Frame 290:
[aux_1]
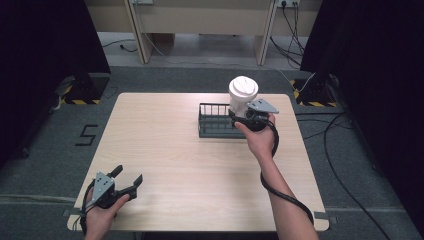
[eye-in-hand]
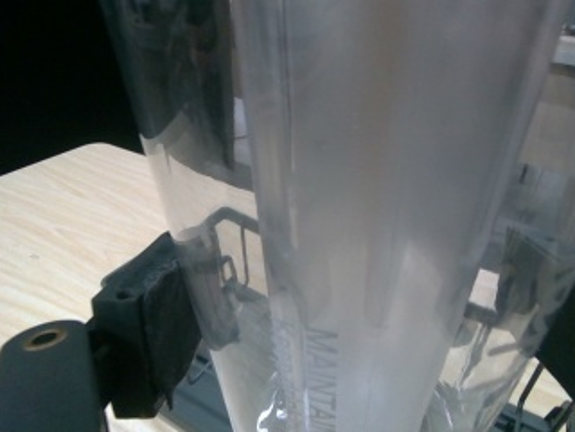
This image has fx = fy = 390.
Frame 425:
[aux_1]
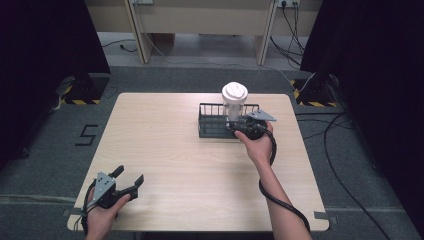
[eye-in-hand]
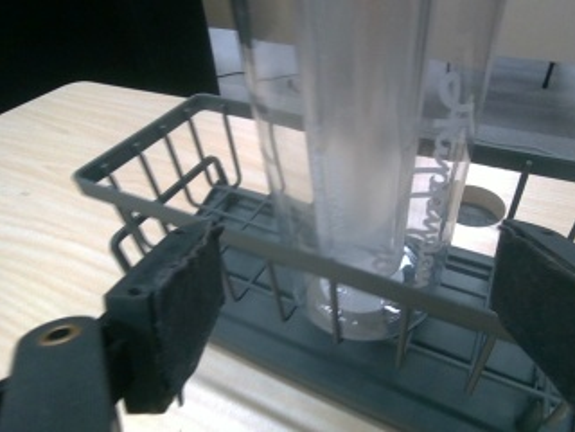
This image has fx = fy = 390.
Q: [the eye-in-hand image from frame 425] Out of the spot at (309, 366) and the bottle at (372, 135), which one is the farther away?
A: The spot at (309, 366), I'd say.
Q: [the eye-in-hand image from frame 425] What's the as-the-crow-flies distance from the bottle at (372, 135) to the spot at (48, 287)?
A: They're about 26.6 cm apart.
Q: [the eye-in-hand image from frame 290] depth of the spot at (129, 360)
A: Depth: 6.9 cm.
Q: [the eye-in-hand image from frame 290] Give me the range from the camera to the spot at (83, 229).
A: Depth: 42.4 cm.
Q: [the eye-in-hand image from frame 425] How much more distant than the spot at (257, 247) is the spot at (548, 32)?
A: Estimated 105.4 cm.
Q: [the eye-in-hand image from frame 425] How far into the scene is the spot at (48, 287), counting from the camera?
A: Close to 27.9 cm.
